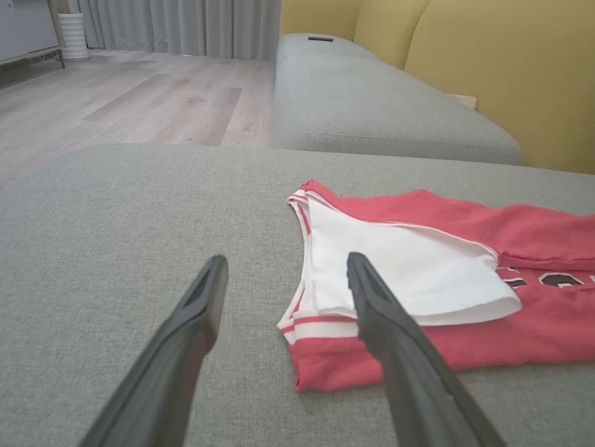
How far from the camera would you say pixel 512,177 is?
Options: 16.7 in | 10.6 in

16.7 in

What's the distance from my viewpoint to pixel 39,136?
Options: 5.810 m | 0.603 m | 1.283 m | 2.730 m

1.283 m

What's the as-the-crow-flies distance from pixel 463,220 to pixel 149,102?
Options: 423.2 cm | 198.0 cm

198.0 cm

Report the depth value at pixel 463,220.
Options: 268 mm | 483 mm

268 mm

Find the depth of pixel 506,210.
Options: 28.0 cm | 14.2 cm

28.0 cm

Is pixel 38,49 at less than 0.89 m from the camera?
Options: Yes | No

No

